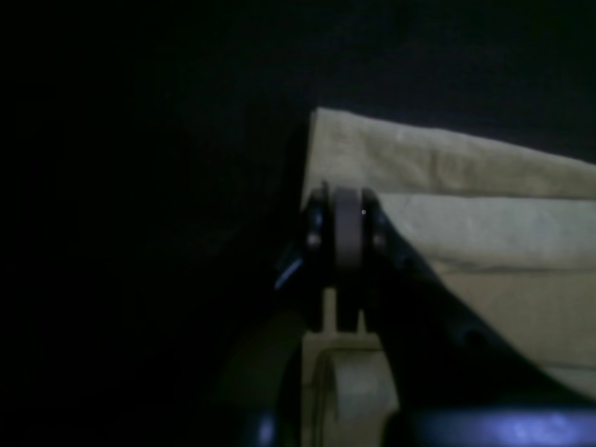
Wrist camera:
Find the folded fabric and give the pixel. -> (x=557, y=249)
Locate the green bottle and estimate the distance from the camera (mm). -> This image doesn't seem to have a green bottle in it.
